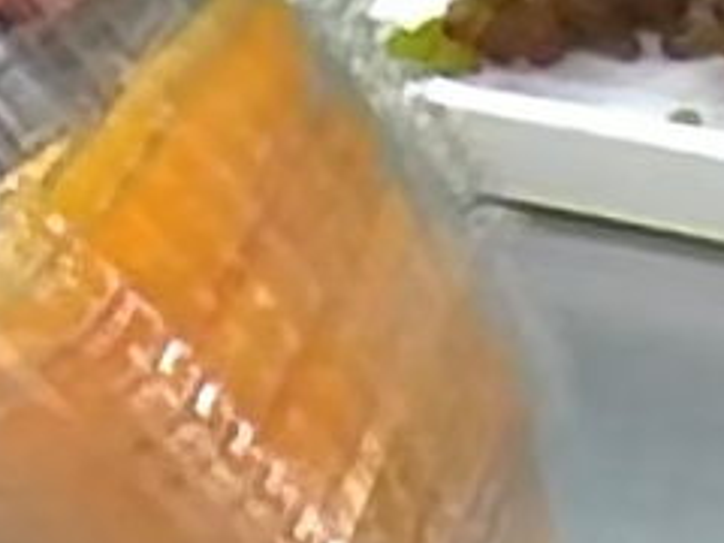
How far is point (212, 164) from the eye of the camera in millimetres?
573

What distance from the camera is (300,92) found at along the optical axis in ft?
2.030

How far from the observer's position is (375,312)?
2.018 feet

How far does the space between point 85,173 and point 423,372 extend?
133 mm

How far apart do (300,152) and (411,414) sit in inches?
3.16

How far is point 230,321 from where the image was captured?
0.562 meters

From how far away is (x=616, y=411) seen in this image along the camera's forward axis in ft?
2.598

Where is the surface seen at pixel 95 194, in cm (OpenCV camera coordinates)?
(-6.5, -1.9, 53.5)

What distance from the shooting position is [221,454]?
0.546 meters

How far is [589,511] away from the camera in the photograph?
744mm

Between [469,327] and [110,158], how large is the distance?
0.147 m

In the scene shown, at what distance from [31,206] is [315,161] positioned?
109mm

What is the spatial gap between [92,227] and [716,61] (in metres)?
0.477

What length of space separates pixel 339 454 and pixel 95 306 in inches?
3.37

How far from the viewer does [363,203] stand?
0.624 m

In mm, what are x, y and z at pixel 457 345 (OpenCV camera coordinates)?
(28, 22, 642)

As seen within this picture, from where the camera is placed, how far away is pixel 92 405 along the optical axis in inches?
21.23

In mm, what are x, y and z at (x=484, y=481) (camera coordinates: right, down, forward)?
(36, 61, 638)
